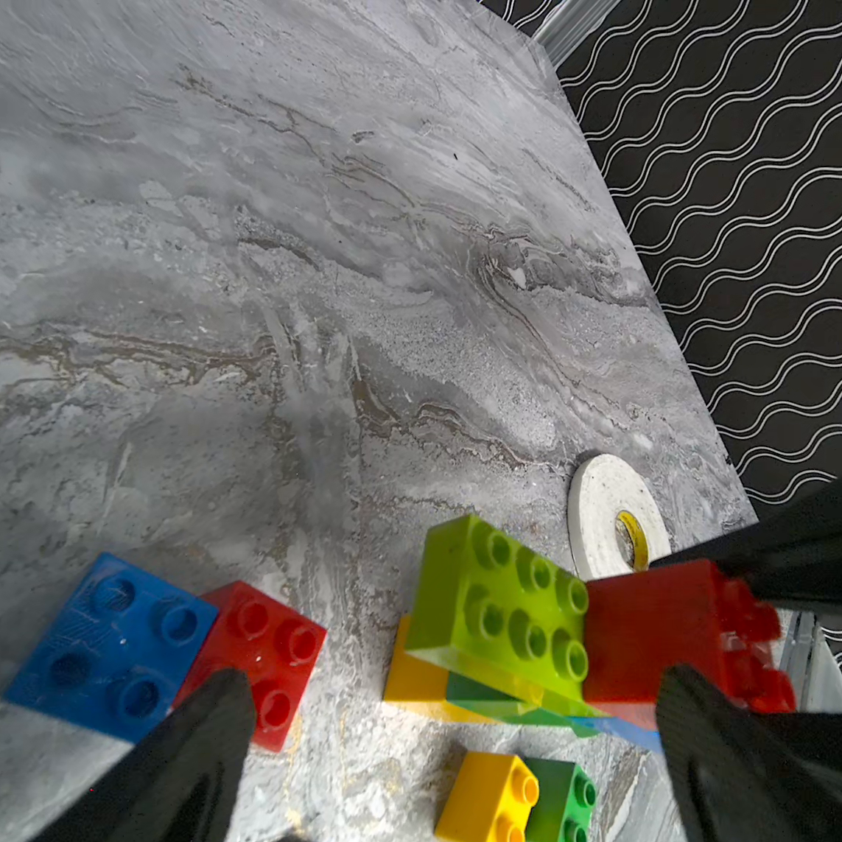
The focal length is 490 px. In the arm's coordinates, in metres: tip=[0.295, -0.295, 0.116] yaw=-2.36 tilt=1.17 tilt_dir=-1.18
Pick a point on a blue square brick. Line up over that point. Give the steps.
Blue square brick: pixel (112, 647)
Going straight down, the gripper lands at: (304, 711)
Gap right in the image ≈ -0.050 m
Gap up in the image ≈ 0.011 m
Image right, in the arm's axes = (cos(yaw), sin(yaw)) = (cos(-2.36), sin(-2.36)) = (-0.710, -0.704)
Image up, in the arm's axes = (-sin(yaw), cos(yaw)) = (0.704, -0.710)
Move = gap right × image right + gap up × image up = -0.050 × (-0.710, -0.704) + 0.011 × (0.704, -0.710) = (0.043, 0.027) m
Target = tip + move = (0.295, -0.295) + (0.043, 0.027) = (0.338, -0.268) m
Distance to move = √(0.043² + 0.027²) = 0.051 m
Lined up already (within 0.02 m)? 0.051 ≥ 0.02, so no
